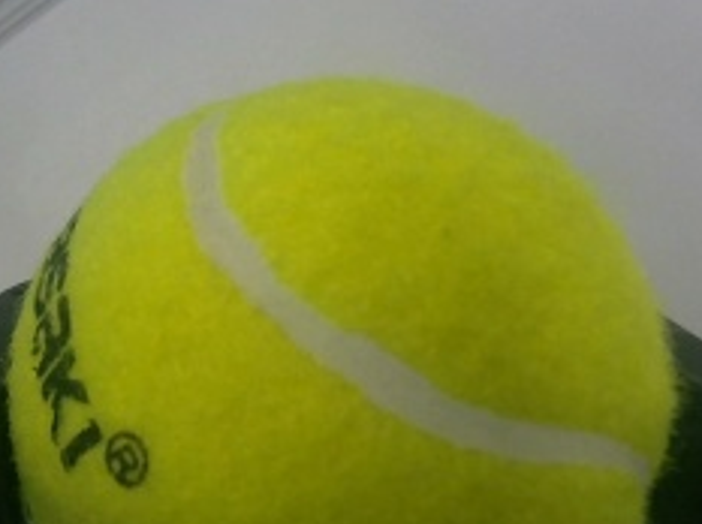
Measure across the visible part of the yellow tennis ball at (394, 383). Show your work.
Real span ≈ 6.6 cm
Edges: (10, 383), (670, 383)
Apparent span = 670 - 10 = 660 px
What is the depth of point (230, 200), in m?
0.06
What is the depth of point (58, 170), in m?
0.21
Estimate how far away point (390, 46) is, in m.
0.19
